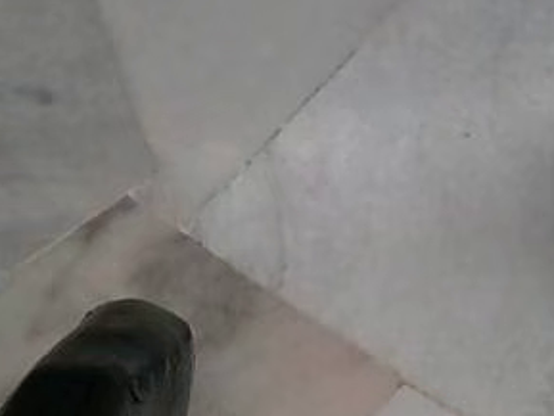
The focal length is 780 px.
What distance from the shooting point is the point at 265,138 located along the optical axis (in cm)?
65.2

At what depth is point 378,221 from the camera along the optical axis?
24.65 inches

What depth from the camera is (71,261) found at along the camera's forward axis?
0.731 meters

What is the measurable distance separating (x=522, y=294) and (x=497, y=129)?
0.130 m

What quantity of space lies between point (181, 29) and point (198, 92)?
52 mm

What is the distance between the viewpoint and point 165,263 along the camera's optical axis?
69.5 cm

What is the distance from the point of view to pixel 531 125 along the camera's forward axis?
0.581 meters

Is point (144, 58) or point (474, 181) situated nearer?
point (474, 181)

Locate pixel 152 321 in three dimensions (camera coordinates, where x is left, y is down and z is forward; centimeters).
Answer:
(1.5, 1.4, 9.5)

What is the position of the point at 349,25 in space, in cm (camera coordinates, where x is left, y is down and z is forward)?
(-5.9, -14.1, 62.1)

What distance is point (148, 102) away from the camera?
68.5 centimetres

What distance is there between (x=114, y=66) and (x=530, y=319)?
40.7 cm

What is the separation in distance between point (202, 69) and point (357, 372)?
0.283m

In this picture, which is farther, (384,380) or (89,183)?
(89,183)

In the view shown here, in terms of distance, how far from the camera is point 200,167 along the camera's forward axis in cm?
67.4

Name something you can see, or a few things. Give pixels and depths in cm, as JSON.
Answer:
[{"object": "marble floor", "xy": [378, 119], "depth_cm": 62.0}]

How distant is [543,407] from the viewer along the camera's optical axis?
23.34 inches
